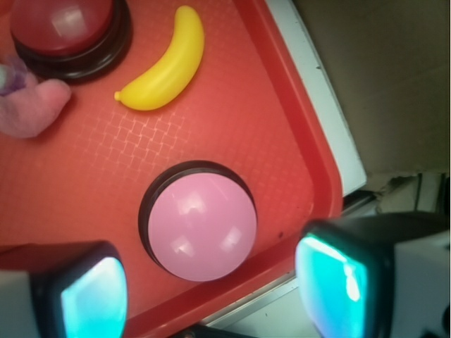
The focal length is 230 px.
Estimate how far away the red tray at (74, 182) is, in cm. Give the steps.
Physical size ≈ 21.1 cm
Edge pixels: (90, 82), (287, 272)
Size in the image = √((287 − 90)² + (272 − 82)²) = 274 px
Depth = focal length × physical size / size in the image = 230 × 21.1 / 274 = 17.7 cm
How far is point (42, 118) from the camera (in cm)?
14.5
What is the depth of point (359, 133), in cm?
21.0
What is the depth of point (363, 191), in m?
0.217
